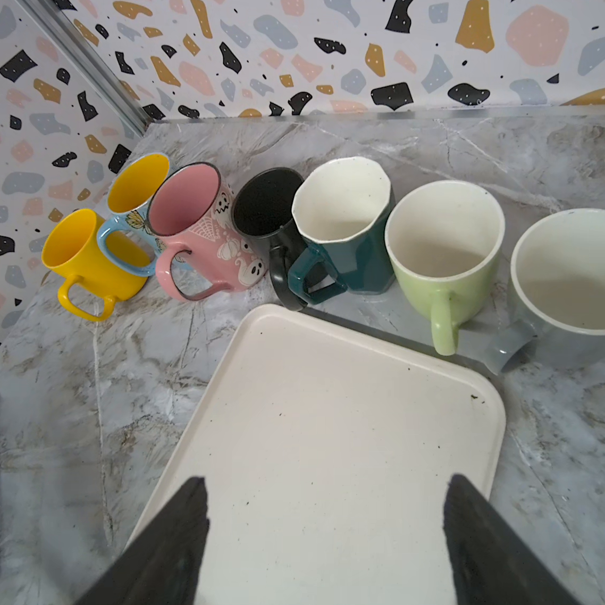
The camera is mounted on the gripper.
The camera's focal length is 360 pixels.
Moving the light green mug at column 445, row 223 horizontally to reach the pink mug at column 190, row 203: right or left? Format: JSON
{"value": "left"}
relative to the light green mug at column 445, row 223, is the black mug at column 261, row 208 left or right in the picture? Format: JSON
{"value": "left"}
